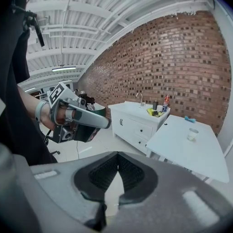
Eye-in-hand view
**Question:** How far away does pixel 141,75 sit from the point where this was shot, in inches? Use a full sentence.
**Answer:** The distance from the camera to pixel 141,75 is 45.5 inches.

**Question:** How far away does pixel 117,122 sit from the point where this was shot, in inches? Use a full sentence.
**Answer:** The distance from the camera to pixel 117,122 is 53.3 inches.

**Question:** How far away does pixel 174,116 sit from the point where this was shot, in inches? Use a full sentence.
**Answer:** The distance from the camera to pixel 174,116 is 31.0 inches.

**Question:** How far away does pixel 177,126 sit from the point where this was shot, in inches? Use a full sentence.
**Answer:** The distance from the camera to pixel 177,126 is 21.9 inches.

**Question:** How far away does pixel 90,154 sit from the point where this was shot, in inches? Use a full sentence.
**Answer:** The distance from the camera to pixel 90,154 is 46.7 inches.

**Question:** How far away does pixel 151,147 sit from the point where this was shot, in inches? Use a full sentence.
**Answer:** The distance from the camera to pixel 151,147 is 15.0 inches.

